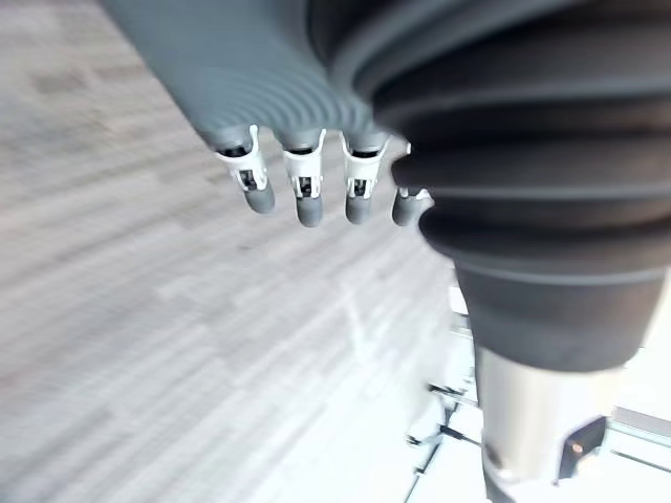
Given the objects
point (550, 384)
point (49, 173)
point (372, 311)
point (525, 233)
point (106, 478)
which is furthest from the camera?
point (372, 311)

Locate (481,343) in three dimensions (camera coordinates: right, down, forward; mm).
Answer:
(35, 21, 80)

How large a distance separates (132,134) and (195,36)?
25.86 inches

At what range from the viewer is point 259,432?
89.4 centimetres

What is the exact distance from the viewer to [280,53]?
0.215 feet

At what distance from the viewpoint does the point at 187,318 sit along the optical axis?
706 mm

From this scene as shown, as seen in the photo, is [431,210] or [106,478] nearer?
[431,210]

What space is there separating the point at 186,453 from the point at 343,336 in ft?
1.802

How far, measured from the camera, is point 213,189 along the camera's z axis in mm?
702

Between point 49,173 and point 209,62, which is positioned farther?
point 49,173

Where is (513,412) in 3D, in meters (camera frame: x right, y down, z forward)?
(0.046, 0.041, 0.087)

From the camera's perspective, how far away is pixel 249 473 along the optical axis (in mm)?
892

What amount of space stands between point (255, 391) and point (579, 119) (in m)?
0.939

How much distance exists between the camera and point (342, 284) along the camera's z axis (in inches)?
41.55

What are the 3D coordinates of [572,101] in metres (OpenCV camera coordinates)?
(0.034, -0.024, 0.047)

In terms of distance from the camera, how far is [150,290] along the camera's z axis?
648 millimetres

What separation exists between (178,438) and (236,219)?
20.62 inches

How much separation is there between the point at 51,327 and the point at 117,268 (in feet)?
0.449

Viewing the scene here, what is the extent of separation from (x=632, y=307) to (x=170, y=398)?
83.7cm

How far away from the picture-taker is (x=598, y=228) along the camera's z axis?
5.0cm

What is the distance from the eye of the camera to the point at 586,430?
0.282 feet

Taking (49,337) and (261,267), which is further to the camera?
(261,267)

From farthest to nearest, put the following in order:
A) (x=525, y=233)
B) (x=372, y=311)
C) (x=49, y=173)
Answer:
(x=372, y=311), (x=49, y=173), (x=525, y=233)
